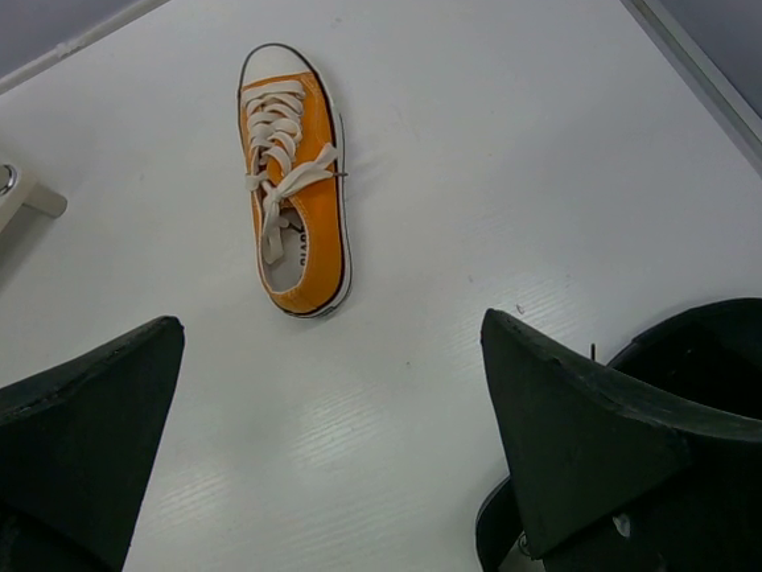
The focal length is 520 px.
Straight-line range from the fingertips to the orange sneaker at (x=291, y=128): 29cm.
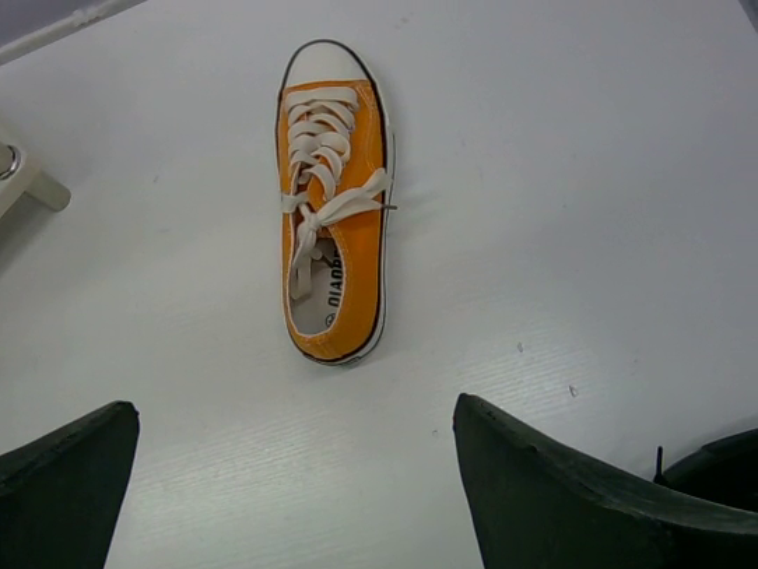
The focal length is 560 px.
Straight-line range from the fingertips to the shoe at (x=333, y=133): 27cm.
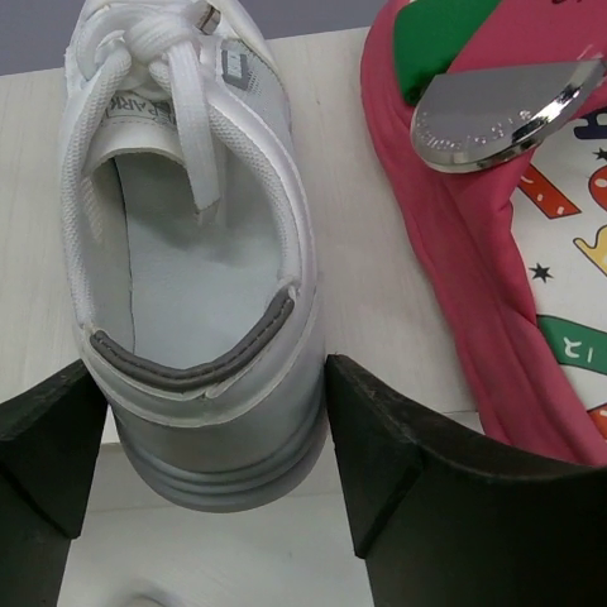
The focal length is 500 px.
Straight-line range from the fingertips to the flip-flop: 10cm.
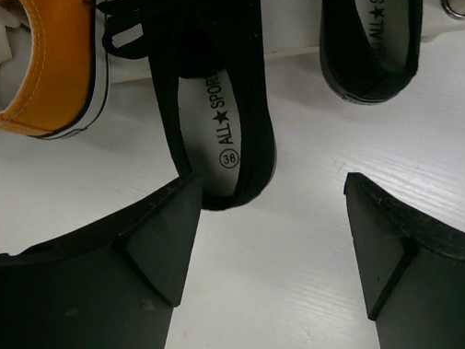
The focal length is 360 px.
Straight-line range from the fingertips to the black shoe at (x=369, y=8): 16cm.
